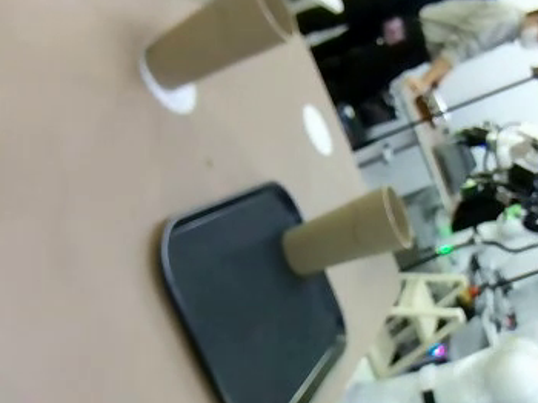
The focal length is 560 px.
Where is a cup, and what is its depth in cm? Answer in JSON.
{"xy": [369, 225], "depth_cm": 69.8}
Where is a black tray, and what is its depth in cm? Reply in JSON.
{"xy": [263, 325], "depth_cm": 64.6}
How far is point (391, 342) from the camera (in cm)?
248.8
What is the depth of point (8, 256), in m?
0.356
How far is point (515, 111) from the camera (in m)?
3.051
